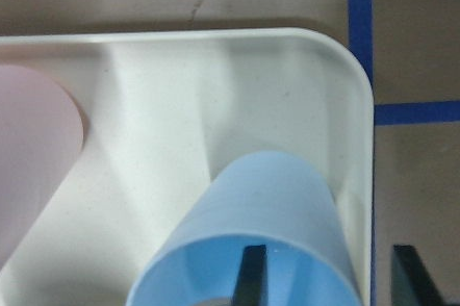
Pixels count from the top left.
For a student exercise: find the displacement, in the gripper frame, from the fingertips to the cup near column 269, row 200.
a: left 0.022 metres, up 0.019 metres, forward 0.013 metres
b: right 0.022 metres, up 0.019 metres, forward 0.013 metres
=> a
